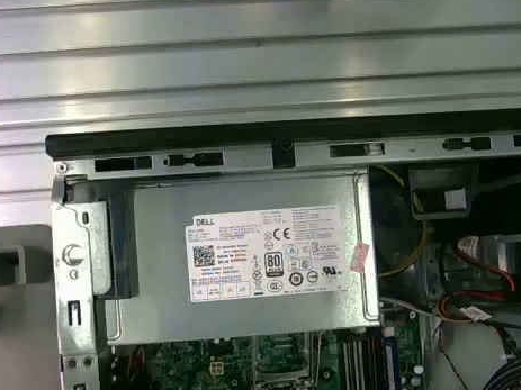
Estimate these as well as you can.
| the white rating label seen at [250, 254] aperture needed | 4 cm |
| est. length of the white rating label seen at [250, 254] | 8 cm |
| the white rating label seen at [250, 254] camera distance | 22 cm |
